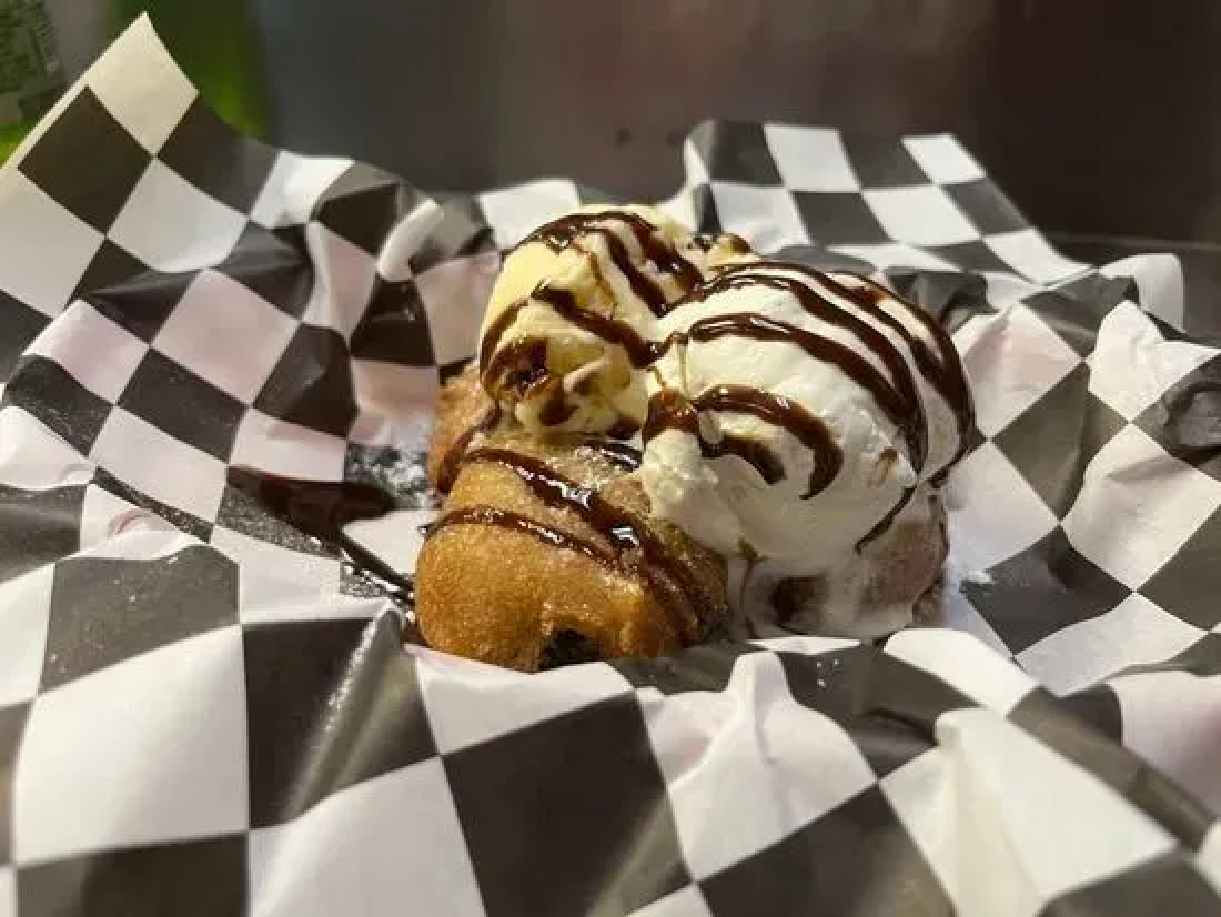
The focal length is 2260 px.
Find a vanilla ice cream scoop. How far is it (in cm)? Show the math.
Pixel: (795, 414)
Endpoints: (644, 449), (960, 374)
Size in pixels = sqrt((960 - 644)^2 + (449 - 374)^2) = 325 px
Real size ≈ 6.0 cm
Distance from the camera = focal length * real size / size in pixels = 2260 * 6.0 / 325 = 41.7 cm
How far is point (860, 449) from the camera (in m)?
0.412
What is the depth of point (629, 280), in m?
0.449
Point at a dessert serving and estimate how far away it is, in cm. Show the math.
Pixel: (687, 451)
Endpoints: (438, 487), (971, 407)
Size in pixels = sqrt((971 - 438)^2 + (487 - 407)^2) = 539 px
Real size ≈ 10.1 cm
Distance from the camera = focal length * real size / size in pixels = 2260 * 10.1 / 539 = 42.3 cm
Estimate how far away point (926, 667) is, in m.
0.360
